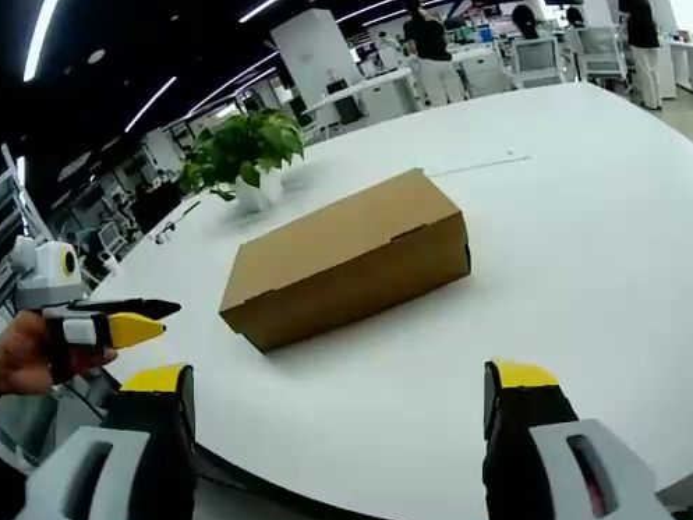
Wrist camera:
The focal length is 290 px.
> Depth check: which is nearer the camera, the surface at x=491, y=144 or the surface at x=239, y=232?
The surface at x=491, y=144.
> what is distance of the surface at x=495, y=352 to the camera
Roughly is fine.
24 cm.
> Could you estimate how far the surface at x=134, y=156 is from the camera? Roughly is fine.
472 cm.
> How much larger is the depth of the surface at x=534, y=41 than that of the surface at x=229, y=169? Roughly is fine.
70 cm.
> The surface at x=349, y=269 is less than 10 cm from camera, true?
No.
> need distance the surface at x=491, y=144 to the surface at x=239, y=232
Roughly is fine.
68 cm.
